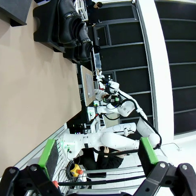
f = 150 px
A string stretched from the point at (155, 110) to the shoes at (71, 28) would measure 4.51 meters.
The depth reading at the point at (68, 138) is 1.05 meters.
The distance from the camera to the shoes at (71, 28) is 0.56 meters.
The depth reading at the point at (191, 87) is 4.21 meters.
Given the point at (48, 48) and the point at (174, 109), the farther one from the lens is the point at (174, 109).
